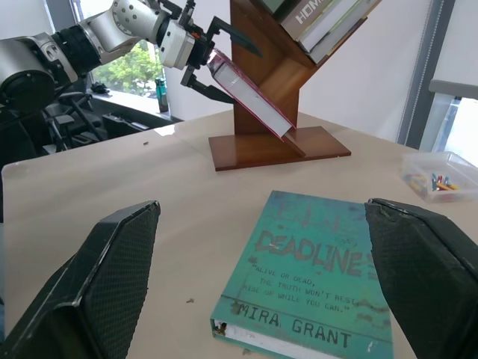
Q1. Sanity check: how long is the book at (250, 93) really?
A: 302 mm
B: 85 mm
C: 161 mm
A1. C

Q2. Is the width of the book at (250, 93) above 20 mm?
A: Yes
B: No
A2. A

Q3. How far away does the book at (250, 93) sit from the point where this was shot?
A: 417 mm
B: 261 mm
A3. A

